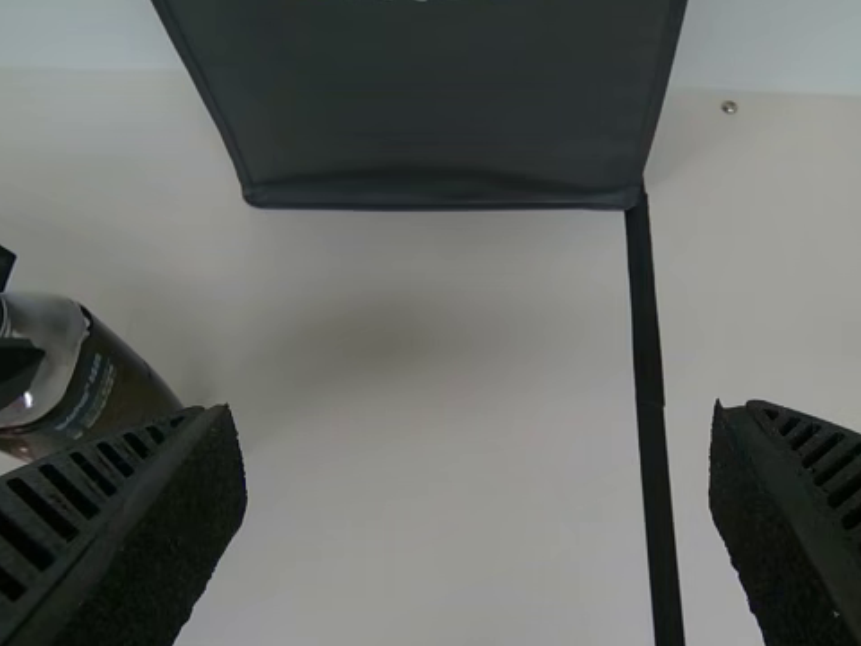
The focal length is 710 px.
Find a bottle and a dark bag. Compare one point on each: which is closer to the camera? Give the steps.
Bottle: pixel (45, 379), depth: about 29.3 cm
Dark bag: pixel (372, 78), depth: about 41.5 cm
Comparison: 29.3 < 41.5
Answer: bottle
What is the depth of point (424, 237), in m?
0.52
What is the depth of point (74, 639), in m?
0.07
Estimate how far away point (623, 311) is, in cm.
50.2
